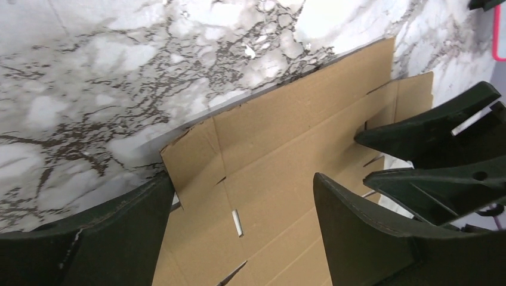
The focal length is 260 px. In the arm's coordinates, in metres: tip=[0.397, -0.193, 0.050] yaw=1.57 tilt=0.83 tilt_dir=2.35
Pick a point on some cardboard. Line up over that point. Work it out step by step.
Cardboard: at (244, 161)
Going straight down, the gripper lands at: (217, 163)
Error right in the picture: about 0.024 m
Error up in the picture: about -0.005 m
Picture right, in the arm's axes = (cos(yaw), sin(yaw)) = (cos(1.57), sin(1.57)) = (0.001, 1.000)
Picture up, in the arm's axes = (-sin(yaw), cos(yaw)) = (-1.000, 0.001)
Move = error right * picture right + error up * picture up = 0.024 * (0.001, 1.000) + (-0.005) * (-1.000, 0.001) = (0.005, 0.024) m
Goal = tip + move = (0.397, -0.193) + (0.005, 0.024) = (0.402, -0.169) m
Distance to move = sqrt(0.005^2 + 0.024^2) = 0.025 m
Lined up to begin with (within 0.02 m)? 0.025 >= 0.02, so no
